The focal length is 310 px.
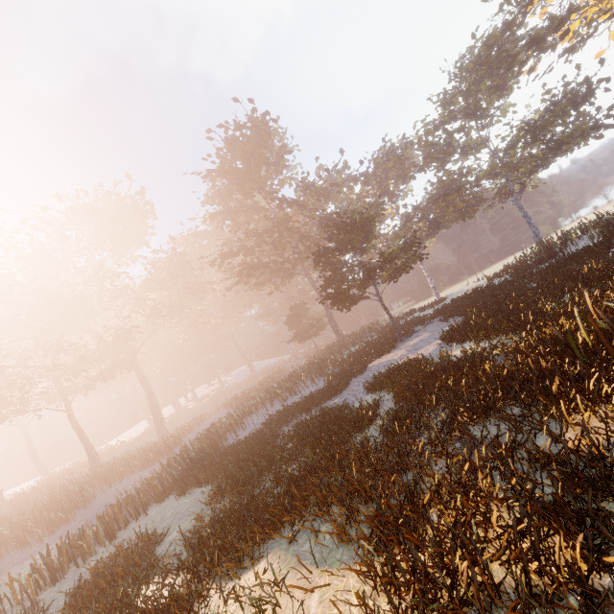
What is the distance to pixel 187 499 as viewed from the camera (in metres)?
11.4

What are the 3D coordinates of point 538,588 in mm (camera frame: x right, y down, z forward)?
(2127, 2585, 2818)

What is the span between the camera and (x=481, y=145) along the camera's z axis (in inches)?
1154

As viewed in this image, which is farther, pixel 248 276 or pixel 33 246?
pixel 33 246

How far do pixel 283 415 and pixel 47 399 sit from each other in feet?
114

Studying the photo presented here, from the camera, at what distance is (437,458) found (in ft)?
18.1

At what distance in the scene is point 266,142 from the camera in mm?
32156

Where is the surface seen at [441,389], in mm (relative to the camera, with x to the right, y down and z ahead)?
(3490, 2149, 7949)

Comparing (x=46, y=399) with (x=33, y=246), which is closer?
(x=46, y=399)

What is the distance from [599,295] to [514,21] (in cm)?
2657

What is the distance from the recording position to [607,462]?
12.0ft

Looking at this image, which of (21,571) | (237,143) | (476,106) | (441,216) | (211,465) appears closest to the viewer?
(211,465)

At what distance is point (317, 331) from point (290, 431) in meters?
29.5

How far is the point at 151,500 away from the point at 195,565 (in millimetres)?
12314

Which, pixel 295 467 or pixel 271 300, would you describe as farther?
pixel 271 300

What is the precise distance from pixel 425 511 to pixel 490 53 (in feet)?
109

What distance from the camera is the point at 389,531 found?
409 cm

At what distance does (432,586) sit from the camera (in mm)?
3037

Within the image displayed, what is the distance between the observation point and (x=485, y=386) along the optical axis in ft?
21.4

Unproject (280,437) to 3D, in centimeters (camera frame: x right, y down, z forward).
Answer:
(-102, 507, 1188)

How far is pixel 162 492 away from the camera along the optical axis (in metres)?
14.0

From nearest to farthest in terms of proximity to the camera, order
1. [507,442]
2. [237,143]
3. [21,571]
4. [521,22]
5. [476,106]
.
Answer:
[507,442] < [21,571] < [521,22] < [476,106] < [237,143]

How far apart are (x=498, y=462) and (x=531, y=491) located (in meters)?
0.52
